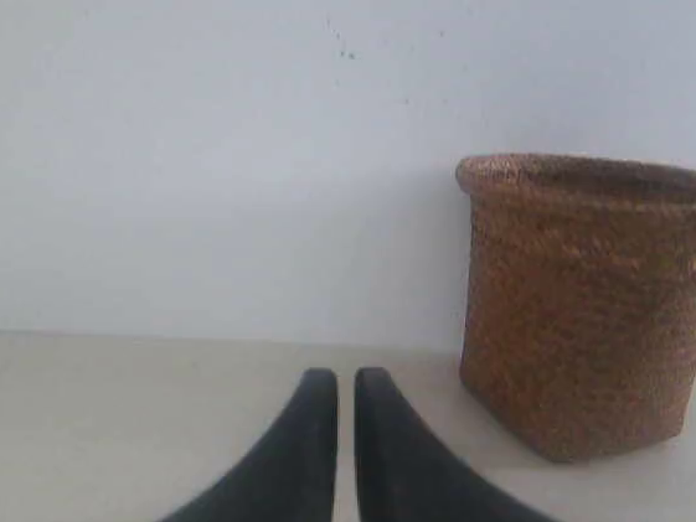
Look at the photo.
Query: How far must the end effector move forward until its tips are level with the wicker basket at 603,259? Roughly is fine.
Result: Around 33 cm to go.
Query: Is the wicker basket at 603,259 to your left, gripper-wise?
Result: no
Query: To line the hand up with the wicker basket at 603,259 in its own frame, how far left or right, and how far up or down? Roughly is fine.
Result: Shift 19 cm to the right and 8 cm down.
